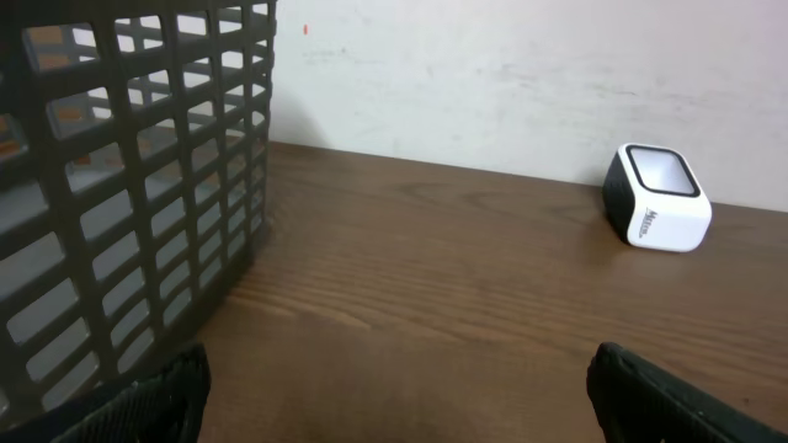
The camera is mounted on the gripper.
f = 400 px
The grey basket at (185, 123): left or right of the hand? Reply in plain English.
To line up with the grey basket at (185, 123), the gripper must shift left.
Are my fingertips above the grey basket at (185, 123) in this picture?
No.
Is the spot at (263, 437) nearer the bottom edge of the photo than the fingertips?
Yes.
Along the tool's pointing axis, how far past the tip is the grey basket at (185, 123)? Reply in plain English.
For the fingertips to be even with the grey basket at (185, 123), the arm must advance 142 mm.
